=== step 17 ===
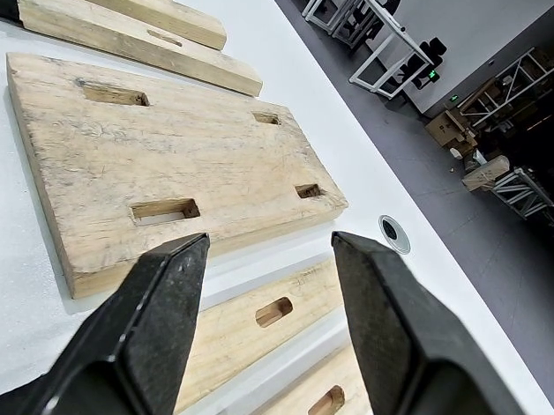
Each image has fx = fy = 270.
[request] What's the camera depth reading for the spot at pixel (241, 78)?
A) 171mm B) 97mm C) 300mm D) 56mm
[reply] C)
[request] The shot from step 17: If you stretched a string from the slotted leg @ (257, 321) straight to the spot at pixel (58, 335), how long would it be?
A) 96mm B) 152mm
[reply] A)
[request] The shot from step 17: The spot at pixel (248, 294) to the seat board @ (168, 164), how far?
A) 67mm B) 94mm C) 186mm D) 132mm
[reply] B)
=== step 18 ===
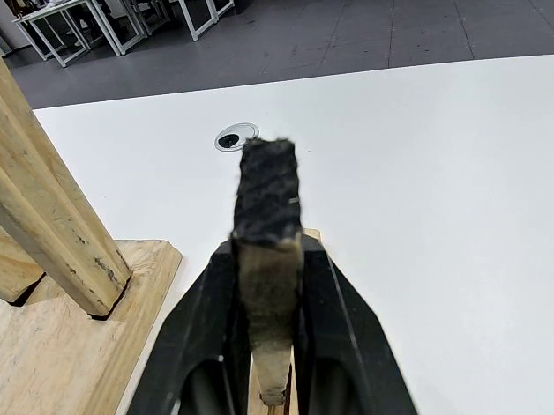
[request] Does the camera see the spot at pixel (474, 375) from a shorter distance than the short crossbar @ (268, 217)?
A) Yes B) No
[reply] B)
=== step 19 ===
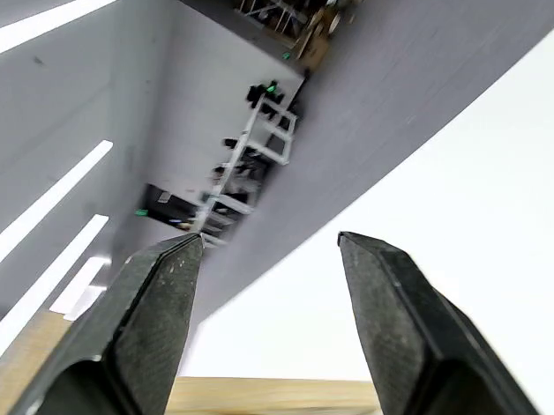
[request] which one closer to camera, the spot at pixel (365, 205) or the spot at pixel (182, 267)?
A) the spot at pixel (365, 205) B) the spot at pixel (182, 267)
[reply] B)
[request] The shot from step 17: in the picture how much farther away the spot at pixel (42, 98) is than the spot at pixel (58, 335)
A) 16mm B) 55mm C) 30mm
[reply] C)
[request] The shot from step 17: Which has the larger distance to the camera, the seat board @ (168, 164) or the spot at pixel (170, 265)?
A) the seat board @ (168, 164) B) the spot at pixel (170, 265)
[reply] A)
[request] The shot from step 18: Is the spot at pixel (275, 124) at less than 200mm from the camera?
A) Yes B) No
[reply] B)
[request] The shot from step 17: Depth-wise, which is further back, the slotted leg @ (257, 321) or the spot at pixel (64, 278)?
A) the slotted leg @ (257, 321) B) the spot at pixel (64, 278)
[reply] A)
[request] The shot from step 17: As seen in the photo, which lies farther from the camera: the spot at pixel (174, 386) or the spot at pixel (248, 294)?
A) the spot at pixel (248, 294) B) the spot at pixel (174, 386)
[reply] A)
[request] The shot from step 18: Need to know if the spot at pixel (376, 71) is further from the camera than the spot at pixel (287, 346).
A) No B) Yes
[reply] B)
